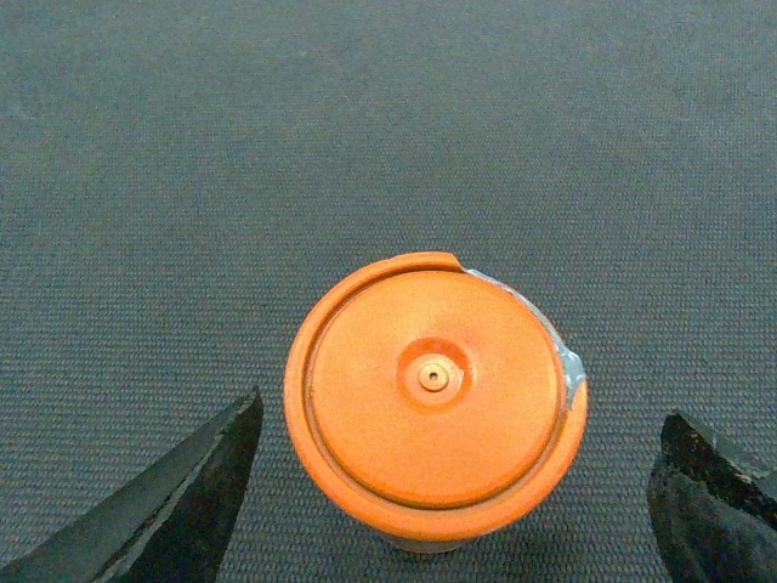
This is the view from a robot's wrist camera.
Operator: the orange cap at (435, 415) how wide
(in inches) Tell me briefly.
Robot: The physical width of the orange cap at (435, 415) comes out to 1.8in.
